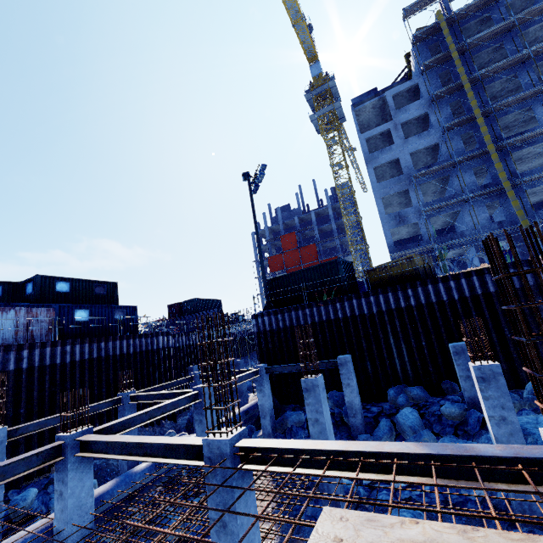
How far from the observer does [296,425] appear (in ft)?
48.5

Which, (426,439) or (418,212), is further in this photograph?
(418,212)

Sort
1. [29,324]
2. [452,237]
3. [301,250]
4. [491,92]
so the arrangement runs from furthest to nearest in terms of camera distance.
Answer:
[301,250]
[491,92]
[452,237]
[29,324]

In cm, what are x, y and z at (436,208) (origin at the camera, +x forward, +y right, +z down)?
(2816, 1711, -656)

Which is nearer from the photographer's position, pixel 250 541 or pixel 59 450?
pixel 250 541

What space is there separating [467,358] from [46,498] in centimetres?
1813

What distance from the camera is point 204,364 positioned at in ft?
17.2

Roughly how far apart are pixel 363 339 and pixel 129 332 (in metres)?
18.0

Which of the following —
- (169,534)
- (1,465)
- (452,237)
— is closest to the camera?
(169,534)

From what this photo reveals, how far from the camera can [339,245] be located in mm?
57906

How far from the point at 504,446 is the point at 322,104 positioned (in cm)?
5423

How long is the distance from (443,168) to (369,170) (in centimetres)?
759

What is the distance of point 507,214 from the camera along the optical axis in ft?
85.2

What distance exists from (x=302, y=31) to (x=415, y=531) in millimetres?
61981

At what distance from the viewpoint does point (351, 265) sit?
19.6 metres

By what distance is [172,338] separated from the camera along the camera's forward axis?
90.5 ft

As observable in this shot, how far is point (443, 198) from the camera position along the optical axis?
93.9 ft

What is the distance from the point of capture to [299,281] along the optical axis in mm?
19516

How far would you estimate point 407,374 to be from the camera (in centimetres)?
1446

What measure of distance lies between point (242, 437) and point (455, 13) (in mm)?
43864

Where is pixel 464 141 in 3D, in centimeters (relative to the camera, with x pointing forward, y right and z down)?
(3103, 2206, -1489)

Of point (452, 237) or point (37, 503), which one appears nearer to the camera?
point (37, 503)

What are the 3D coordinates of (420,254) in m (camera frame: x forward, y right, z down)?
(16.03, 8.79, -0.98)
